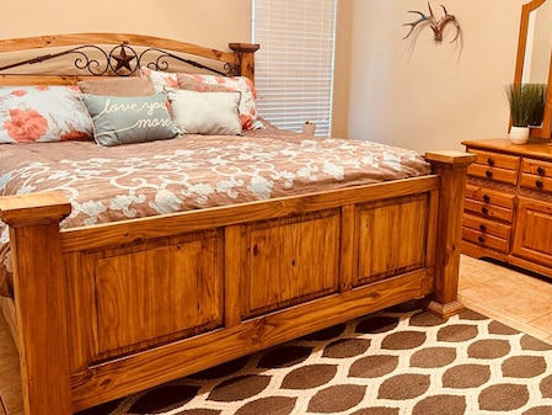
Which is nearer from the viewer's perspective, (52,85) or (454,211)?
(454,211)

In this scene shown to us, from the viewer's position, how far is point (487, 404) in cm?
202

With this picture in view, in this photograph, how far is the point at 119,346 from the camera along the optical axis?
1862mm

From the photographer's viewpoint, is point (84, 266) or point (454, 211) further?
point (454, 211)

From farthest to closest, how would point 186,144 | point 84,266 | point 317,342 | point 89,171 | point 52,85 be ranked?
point 52,85, point 186,144, point 317,342, point 89,171, point 84,266

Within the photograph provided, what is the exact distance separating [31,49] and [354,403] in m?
2.93

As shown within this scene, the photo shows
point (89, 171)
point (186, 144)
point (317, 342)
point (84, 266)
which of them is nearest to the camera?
point (84, 266)

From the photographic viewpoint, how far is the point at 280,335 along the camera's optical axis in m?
2.24

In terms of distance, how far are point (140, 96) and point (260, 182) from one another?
1495 millimetres

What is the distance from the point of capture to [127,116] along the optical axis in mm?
3027

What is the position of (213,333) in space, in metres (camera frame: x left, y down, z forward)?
(0.23, 0.46, 2.05)

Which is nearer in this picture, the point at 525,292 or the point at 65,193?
the point at 65,193

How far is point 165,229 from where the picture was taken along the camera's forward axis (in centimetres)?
184

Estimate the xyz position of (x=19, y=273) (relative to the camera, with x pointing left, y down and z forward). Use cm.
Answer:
(73, 19, 160)

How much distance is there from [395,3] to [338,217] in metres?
2.85

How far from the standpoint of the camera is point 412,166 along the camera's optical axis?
253 centimetres

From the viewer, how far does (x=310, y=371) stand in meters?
2.25

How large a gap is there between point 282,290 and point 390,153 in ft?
2.77

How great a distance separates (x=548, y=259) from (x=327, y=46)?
2.69 meters

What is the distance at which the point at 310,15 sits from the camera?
15.2 ft

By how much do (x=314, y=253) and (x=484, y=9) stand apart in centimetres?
255

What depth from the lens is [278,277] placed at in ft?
7.17

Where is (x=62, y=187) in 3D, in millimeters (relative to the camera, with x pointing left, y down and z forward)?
(697, -66, 1815)
